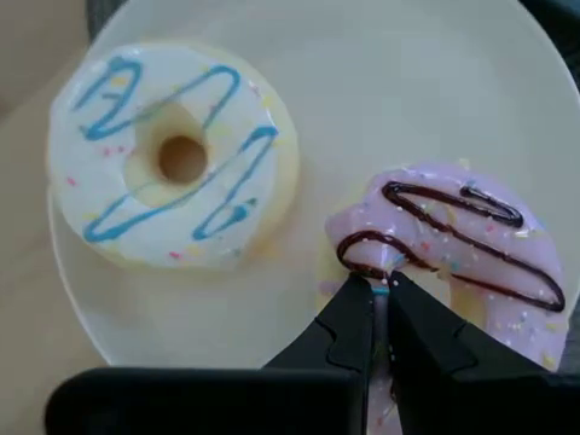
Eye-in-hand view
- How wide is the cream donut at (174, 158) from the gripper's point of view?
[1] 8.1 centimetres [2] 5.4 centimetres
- [1] 8.1 centimetres
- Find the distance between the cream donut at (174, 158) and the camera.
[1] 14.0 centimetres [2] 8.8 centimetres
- [1] 14.0 centimetres
